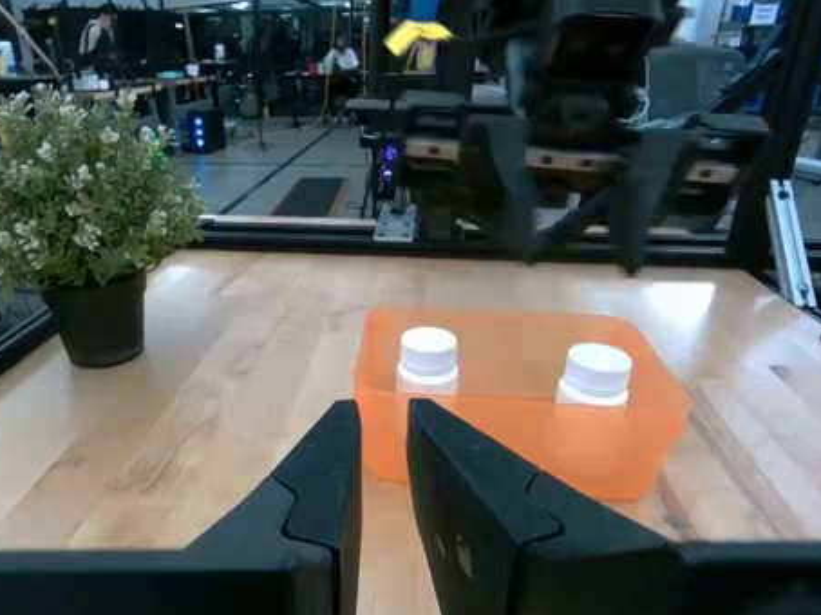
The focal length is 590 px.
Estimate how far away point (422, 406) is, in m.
0.103
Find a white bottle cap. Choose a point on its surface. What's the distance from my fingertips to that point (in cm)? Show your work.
Where the fingertips would meet: at (379, 418), depth ≈ 11.0 cm
White bottle cap: at (425, 342), depth ≈ 36.4 cm
Forward = object depth − fingertip depth = 36.4 − 11.0 = 25.4 cm
Right of the fingertips ≈ 5.2 cm
Down from the fingertips ≈ -0.3 cm
Distance = √(forward² + right² + down²) = √(25.4² + 5.2² + (-0.3)²) = 25.9 cm
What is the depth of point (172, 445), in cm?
38.7
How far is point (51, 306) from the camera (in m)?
0.454
